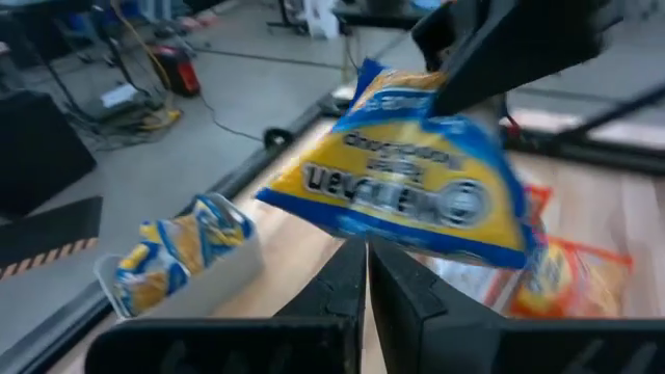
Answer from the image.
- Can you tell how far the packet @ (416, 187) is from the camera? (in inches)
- I'd estimate 6.4 in.
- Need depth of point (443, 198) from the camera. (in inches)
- That's 6.2 in.
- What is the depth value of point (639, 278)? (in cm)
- It's about 43.7 cm away.
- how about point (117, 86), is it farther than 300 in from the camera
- no
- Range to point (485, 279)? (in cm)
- 40.7 cm or so.
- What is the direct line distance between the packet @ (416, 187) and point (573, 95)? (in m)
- I'd say 3.124 m.
